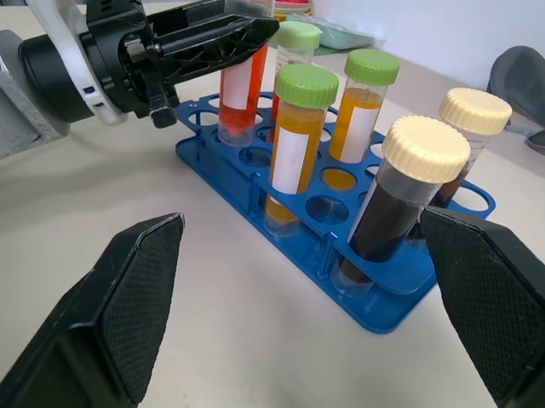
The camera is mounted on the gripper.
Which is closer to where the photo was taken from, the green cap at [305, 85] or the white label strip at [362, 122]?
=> the green cap
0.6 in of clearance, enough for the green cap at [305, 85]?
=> no
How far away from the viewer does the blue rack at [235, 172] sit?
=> 0.249 m
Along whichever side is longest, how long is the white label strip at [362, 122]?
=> 0.041 m
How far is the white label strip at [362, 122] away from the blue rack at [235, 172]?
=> 0.098 m
